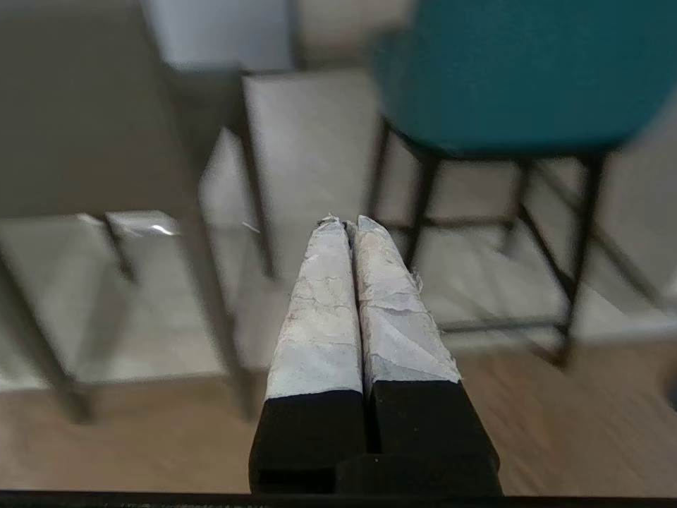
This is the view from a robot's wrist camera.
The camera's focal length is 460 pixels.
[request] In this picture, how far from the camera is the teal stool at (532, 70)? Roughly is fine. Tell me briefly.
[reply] Close to 0.57 m.
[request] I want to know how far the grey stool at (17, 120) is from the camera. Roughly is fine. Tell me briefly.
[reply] Depth: 0.48 m.
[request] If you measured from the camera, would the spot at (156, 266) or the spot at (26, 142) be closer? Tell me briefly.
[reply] The spot at (26, 142) is nearer the lens.
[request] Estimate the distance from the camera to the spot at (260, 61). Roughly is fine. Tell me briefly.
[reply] About 2.26 m from the camera.
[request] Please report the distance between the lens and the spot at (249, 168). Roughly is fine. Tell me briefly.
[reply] Estimated at 1.01 m.
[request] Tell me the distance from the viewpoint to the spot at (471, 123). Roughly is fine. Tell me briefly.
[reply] Estimated at 0.63 m.
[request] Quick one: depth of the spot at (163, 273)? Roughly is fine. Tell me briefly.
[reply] Depth: 1.28 m.
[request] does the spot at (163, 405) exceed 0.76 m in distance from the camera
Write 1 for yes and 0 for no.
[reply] 1
